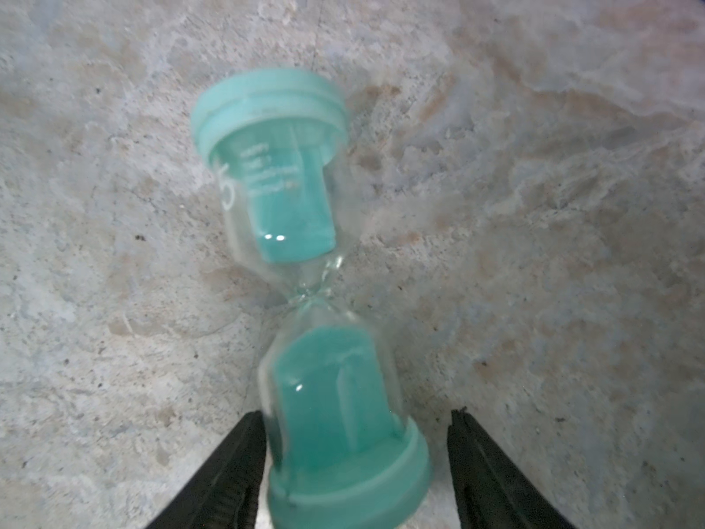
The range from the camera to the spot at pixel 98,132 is 10.9 cm.
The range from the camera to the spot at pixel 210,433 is 10.4 cm.
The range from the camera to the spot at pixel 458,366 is 10.2 cm.
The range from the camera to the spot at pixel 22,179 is 10.9 cm.
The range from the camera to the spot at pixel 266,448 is 9.7 cm.
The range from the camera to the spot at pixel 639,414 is 10.0 cm.
